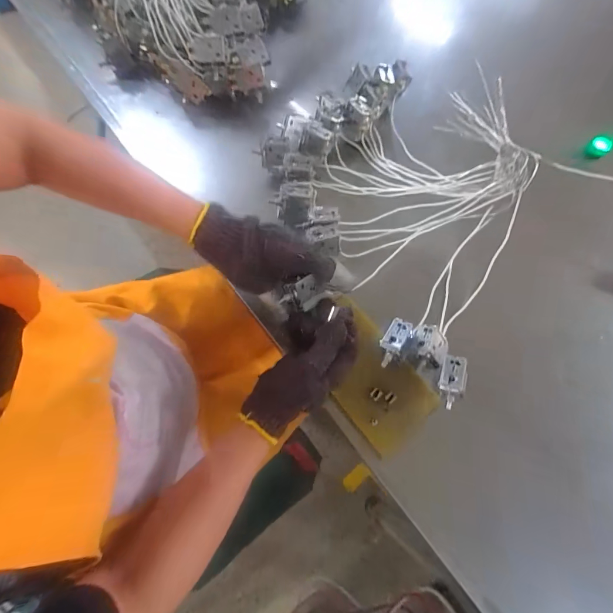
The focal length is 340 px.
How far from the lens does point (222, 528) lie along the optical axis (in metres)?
0.314

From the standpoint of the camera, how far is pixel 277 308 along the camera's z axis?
1.241 ft

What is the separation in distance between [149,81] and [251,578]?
52.72 inches

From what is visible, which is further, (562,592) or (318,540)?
(318,540)

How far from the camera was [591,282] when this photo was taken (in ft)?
1.600

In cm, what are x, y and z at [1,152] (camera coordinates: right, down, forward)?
(-26.8, -13.5, 29.4)

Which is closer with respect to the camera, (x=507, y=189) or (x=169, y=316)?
(x=507, y=189)

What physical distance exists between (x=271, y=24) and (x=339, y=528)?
135.9 centimetres

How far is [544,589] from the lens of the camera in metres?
0.371

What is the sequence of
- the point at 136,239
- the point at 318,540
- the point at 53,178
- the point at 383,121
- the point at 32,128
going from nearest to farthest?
the point at 32,128
the point at 53,178
the point at 383,121
the point at 318,540
the point at 136,239

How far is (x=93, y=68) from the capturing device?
1.866ft

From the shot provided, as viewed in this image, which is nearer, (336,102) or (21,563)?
(21,563)

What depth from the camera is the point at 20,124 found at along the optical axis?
0.933ft

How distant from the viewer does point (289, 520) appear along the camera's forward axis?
3.797 ft

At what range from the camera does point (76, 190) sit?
1.080ft

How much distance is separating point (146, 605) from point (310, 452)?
913 millimetres

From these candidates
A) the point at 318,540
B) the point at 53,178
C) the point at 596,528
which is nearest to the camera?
the point at 53,178

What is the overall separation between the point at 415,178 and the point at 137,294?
1.443 ft

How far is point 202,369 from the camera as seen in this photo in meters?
0.586

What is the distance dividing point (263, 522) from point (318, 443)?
326 millimetres

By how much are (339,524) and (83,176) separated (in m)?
1.189

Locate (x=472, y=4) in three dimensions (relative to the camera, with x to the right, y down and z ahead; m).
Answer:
(0.551, -0.998, 1.137)

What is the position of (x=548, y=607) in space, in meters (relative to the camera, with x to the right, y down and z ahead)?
(0.258, 0.321, 0.362)
